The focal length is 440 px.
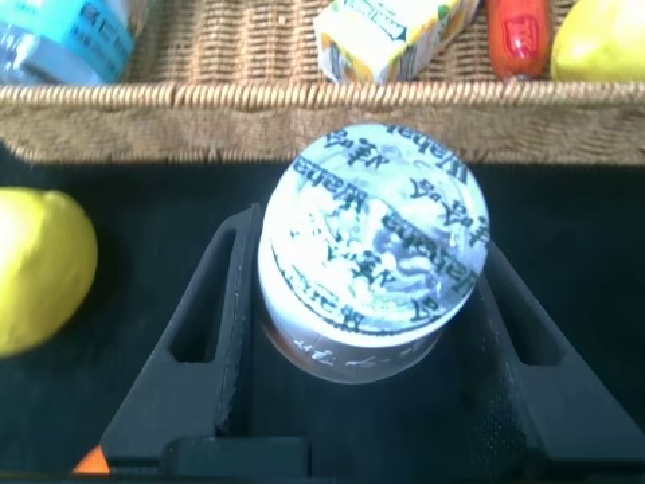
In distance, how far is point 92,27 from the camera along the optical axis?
21.0cm

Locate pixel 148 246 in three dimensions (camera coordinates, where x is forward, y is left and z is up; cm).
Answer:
(23.0, 9.3, -0.3)

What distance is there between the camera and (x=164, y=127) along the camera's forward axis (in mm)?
209

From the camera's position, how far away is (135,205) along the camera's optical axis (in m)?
0.236

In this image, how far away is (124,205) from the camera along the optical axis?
23.6 centimetres

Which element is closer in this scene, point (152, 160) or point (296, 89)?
point (296, 89)

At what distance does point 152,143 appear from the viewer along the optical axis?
0.224 m

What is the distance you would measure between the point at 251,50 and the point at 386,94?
11.8cm

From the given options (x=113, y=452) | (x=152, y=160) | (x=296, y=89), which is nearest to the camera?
(x=113, y=452)

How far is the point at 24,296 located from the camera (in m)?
0.186

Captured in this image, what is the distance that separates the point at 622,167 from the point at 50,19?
0.289 m

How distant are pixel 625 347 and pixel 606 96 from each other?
0.117 metres

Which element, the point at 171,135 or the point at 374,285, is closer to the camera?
the point at 374,285

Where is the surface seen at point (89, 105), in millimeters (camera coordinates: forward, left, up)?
(181, 98, 57)

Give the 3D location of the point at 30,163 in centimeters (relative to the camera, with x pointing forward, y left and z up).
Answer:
(24.6, 16.7, 4.5)

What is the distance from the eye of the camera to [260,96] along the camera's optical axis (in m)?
0.173

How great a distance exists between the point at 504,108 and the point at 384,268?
13.7 cm

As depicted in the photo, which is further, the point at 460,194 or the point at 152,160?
the point at 152,160

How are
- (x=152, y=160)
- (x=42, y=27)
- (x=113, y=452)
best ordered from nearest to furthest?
(x=113, y=452), (x=42, y=27), (x=152, y=160)

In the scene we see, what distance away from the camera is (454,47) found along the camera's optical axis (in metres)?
0.240

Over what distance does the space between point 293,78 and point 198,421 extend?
0.216 m

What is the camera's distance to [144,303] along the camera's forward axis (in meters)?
0.224

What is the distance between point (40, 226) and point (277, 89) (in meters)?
0.121
